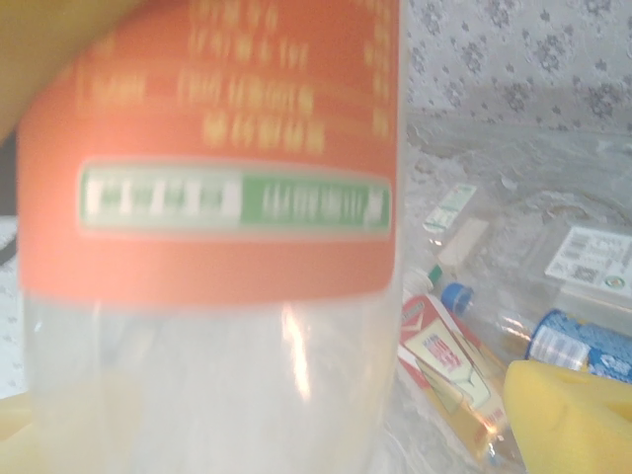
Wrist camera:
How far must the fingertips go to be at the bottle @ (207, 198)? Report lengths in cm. 7.0
